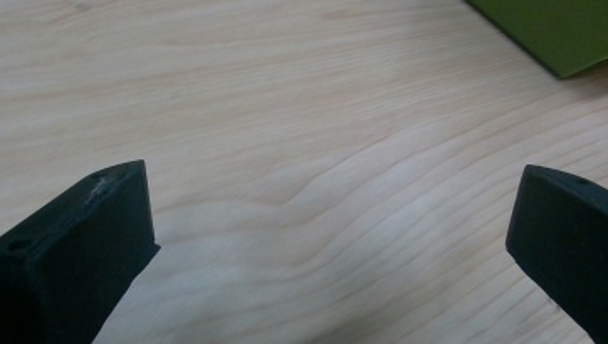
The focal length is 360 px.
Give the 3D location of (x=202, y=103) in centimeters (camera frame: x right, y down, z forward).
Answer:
(-4.7, -3.2, 16.4)

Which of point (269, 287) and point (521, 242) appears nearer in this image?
point (521, 242)

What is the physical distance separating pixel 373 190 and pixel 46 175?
12.8cm

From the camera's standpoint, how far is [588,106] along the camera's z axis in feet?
0.622

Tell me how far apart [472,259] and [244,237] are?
84 millimetres

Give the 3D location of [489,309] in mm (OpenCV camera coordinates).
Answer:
(63, 47, 126)

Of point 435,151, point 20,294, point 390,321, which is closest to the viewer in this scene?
point 20,294

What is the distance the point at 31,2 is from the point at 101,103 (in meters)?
0.095

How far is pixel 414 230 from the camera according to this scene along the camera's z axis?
140 millimetres

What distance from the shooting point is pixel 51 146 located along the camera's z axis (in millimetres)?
143

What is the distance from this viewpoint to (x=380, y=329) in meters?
0.119

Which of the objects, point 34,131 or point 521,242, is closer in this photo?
point 521,242

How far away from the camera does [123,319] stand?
11.2 cm

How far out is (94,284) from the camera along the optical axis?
0.067m

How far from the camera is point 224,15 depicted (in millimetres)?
202

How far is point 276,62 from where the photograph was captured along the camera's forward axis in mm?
184

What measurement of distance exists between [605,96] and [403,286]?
164 mm

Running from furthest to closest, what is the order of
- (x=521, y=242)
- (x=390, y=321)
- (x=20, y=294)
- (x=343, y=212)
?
1. (x=343, y=212)
2. (x=390, y=321)
3. (x=521, y=242)
4. (x=20, y=294)

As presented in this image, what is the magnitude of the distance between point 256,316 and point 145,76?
122 millimetres

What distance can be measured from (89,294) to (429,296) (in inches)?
4.10

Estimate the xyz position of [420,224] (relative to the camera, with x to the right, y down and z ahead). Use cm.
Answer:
(4.5, 2.0, 14.1)

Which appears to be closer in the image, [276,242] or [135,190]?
[135,190]

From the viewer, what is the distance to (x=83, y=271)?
0.209 ft
